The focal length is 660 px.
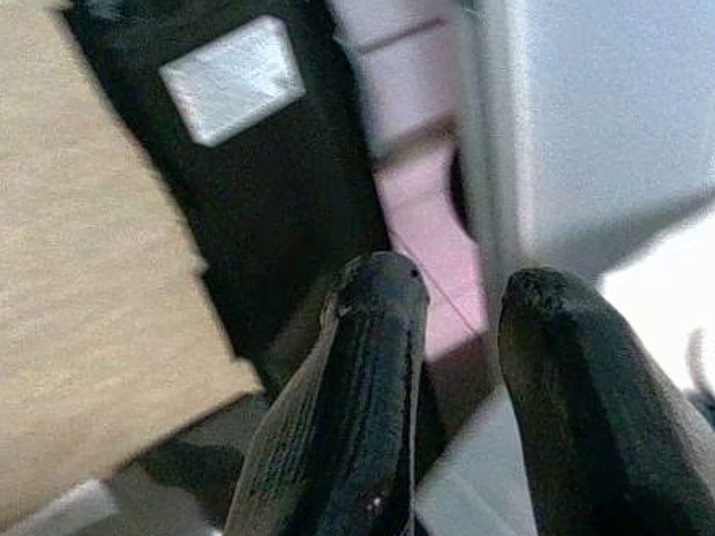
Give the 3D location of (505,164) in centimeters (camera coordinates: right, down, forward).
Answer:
(9.0, -6.3, 38.9)

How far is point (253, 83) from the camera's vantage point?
35.8 centimetres

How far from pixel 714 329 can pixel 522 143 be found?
0.18 m

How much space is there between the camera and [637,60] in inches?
9.88

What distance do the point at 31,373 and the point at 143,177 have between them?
0.429 feet

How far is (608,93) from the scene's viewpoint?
27.8 cm

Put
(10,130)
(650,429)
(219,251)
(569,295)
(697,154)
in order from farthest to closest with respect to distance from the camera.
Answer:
1. (219,251)
2. (10,130)
3. (697,154)
4. (569,295)
5. (650,429)

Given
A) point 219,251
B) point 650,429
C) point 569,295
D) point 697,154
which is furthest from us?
point 219,251

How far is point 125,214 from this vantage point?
35.6cm

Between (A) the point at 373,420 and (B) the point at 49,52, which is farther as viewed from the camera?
(B) the point at 49,52

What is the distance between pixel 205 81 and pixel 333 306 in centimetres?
28.8

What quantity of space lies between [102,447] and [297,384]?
0.41m

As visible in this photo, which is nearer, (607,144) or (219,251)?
(607,144)

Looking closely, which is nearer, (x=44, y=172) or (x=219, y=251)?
(x=44, y=172)

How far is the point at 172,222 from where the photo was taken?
37.4cm

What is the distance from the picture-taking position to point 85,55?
0.31 meters

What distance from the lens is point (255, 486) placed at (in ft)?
0.21

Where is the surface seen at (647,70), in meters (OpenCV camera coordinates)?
(0.116, -0.079, 0.249)

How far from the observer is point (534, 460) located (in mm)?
77

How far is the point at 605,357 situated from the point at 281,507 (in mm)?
38

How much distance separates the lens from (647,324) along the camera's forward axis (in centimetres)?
22.0

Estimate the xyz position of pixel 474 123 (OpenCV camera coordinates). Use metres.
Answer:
(0.071, -0.088, 0.388)
